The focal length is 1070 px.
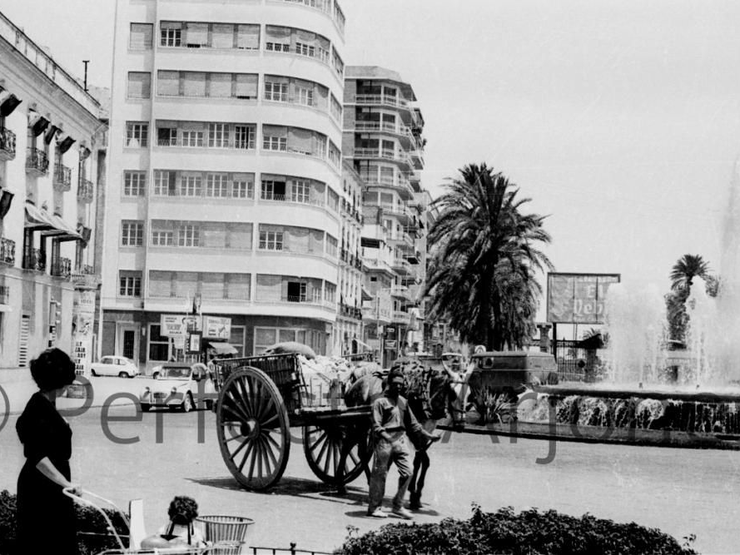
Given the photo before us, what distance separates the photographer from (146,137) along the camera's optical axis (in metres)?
62.9

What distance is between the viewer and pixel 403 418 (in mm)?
11114

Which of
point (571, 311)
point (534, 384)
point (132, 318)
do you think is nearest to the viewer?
point (534, 384)

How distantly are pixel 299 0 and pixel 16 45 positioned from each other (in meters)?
25.5

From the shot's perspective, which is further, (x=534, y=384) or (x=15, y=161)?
(x=15, y=161)

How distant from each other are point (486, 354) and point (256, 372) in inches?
970

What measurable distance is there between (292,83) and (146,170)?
10.0 metres

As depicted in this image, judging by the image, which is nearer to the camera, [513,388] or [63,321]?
[513,388]

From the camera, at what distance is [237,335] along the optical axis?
202 ft

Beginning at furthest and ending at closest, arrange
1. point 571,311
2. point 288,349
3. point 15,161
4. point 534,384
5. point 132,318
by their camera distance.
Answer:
point 132,318
point 571,311
point 15,161
point 534,384
point 288,349

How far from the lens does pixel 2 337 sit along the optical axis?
40075 mm

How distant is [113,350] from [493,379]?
109ft

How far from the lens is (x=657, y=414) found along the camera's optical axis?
881 inches

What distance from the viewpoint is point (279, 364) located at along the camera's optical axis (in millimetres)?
12677

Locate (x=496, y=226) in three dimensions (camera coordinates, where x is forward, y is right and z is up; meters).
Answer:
(46.50, 5.51, 2.21)

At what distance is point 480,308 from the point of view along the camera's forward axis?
154ft

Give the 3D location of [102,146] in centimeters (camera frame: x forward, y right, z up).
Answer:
(6390, -1605, 785)

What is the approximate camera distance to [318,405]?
1274 centimetres

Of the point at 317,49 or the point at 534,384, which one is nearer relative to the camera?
the point at 534,384

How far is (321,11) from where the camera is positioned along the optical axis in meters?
64.2

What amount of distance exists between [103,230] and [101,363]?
9708 mm

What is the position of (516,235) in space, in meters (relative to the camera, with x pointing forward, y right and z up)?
(46.79, 6.42, 1.82)

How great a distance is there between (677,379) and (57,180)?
95.8 feet
